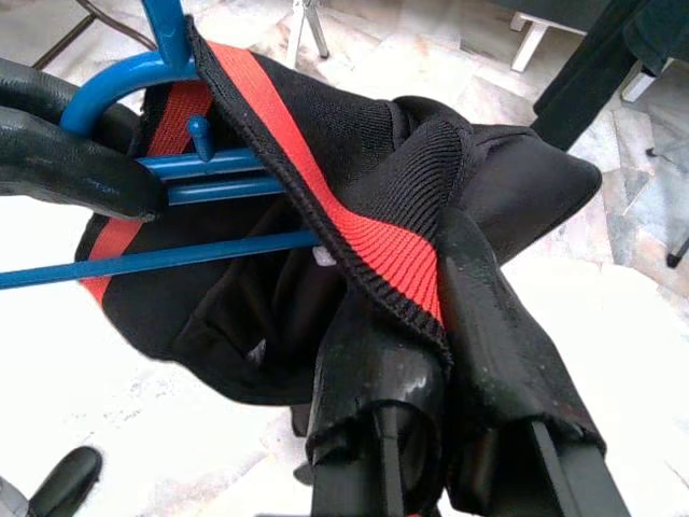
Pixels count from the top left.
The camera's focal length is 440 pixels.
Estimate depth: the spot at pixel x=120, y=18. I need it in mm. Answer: approx. 1252 millimeters
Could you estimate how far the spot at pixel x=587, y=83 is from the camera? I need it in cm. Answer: approx. 84.4 centimeters
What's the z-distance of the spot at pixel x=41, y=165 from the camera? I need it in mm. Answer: approx. 111 millimeters
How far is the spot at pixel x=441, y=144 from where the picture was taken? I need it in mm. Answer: approx. 110 millimeters
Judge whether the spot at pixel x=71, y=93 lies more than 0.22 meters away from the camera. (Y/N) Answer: N
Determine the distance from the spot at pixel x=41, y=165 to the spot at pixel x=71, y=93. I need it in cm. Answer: approx. 3.2 centimeters
